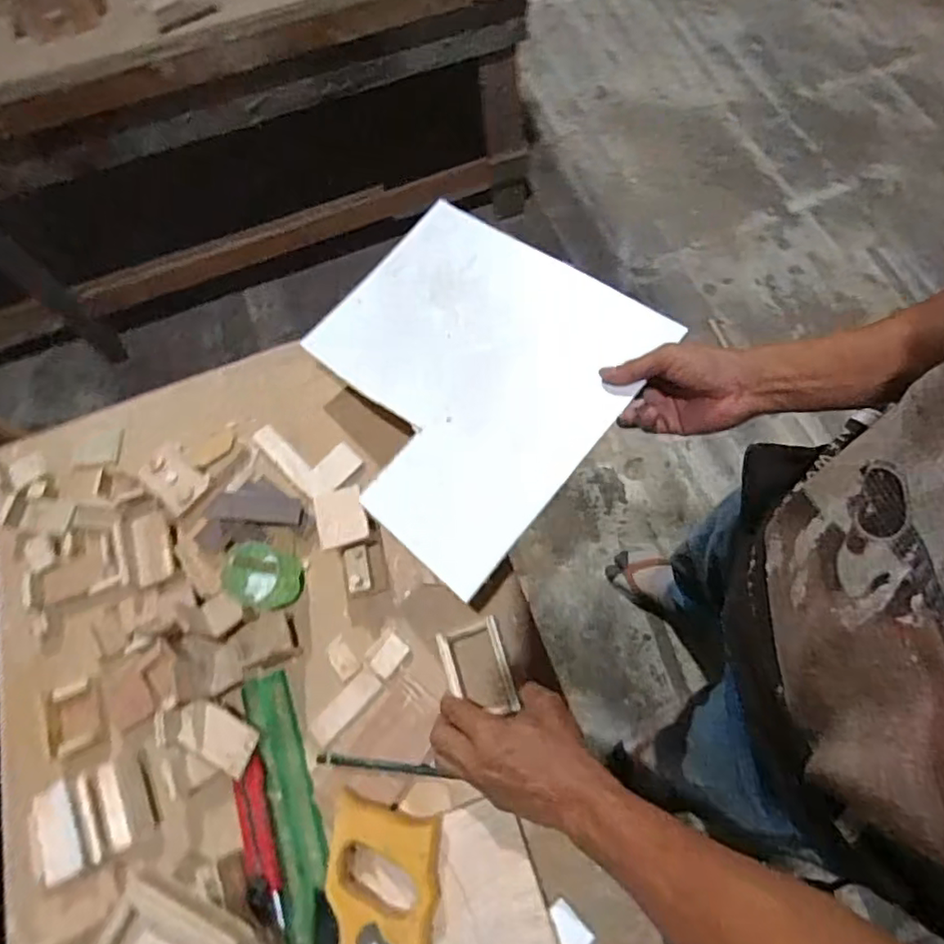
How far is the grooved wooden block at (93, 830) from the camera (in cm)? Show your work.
Endpoints: (31, 847), (151, 790)
Actual span ≈ 11.7 cm
Apparent span = sqrt((151 - 31)^2 + (847 - 790)^2) = 133 px
Focal length ≈ 610 px
Depth = focal length * actual span / apparent span = 610 * 11.7 / 133 = 53.7 cm
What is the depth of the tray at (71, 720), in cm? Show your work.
Endpoints: (76, 682), (76, 756)
Actual span ≈ 7.0 cm
Apparent span = 756 - 682 = 74 px
Depth = focal length * actual span / apparent span = 610 * 7.0 / 74 = 57.7 cm
